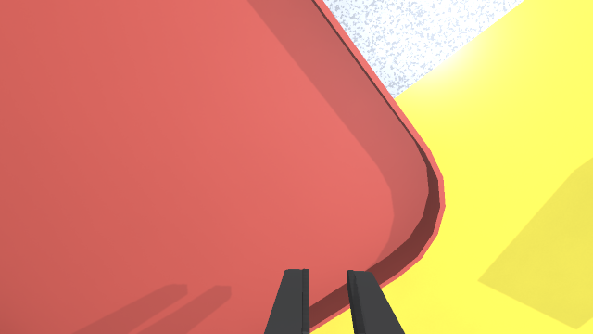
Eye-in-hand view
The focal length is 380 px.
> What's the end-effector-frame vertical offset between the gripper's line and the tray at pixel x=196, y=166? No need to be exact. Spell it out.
Up by one inch.
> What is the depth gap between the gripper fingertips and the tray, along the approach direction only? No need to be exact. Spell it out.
Two inches.
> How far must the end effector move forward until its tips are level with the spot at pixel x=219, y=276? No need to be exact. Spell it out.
Two inches.
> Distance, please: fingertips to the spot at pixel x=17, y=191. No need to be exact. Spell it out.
Six inches.
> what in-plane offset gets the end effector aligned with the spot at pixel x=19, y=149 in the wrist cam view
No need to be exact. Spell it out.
Left by five inches, then up by one inch.
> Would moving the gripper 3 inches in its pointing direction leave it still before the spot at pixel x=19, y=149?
Nope.
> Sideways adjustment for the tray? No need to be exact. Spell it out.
Left by two inches.
